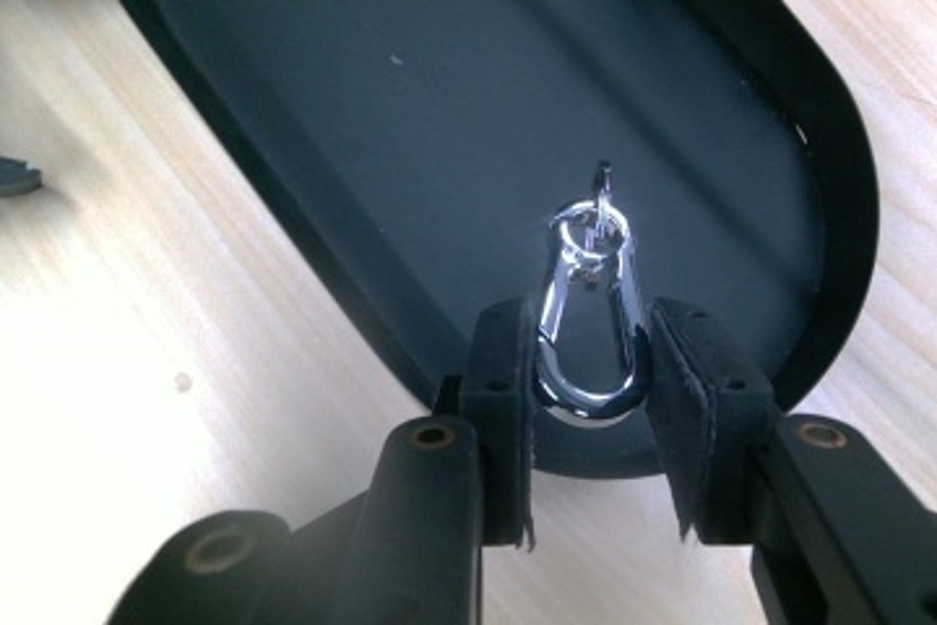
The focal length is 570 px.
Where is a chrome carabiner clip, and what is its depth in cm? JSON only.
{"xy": [592, 264], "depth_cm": 11.6}
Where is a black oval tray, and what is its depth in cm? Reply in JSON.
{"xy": [417, 121], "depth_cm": 19.2}
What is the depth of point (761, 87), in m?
0.189
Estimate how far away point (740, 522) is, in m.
0.078
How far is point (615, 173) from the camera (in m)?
0.189
